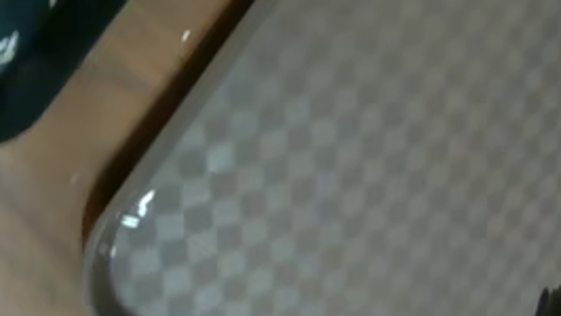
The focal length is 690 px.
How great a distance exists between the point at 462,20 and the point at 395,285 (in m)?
0.134

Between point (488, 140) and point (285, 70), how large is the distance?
0.411ft

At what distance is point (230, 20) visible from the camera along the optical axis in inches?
10.85

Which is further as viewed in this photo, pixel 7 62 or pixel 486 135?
pixel 486 135

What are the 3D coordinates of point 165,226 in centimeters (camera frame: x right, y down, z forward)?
(-4.8, 2.8, 28.5)

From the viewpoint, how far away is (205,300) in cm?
30.4

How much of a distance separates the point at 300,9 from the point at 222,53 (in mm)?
40

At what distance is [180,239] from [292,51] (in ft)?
0.301

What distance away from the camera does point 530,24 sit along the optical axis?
35.1cm

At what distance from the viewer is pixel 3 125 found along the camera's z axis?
21.7 centimetres

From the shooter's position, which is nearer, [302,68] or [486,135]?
[302,68]

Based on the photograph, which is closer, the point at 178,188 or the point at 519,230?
the point at 178,188

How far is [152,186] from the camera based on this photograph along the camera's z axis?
276 millimetres

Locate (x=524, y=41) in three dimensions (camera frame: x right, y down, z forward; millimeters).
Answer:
(122, -60, 352)

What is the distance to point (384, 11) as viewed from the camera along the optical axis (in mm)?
307

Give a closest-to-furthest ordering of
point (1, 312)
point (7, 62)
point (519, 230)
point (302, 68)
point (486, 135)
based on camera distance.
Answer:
point (7, 62)
point (1, 312)
point (302, 68)
point (486, 135)
point (519, 230)

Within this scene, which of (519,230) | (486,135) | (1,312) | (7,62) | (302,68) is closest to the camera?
(7,62)

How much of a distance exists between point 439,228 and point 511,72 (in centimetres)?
8.7

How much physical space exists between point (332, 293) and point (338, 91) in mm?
98

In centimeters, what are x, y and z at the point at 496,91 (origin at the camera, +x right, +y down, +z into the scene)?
(10.7, -3.4, 35.2)

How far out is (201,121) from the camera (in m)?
0.279

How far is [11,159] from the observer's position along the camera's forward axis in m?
0.249

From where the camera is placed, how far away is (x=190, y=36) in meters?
0.269
